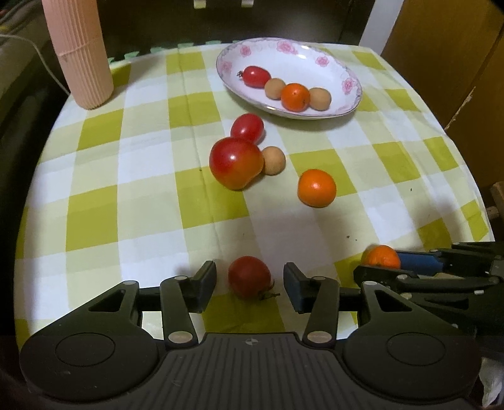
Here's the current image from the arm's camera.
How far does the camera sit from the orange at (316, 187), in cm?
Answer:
18.5 cm
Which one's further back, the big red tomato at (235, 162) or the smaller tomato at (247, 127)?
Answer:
The smaller tomato
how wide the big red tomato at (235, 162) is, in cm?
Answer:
4.1 cm
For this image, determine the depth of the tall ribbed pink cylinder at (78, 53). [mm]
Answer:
152 mm
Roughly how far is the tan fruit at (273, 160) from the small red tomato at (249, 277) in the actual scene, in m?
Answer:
0.104 m
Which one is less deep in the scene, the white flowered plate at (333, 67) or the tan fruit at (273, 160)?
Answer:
The tan fruit
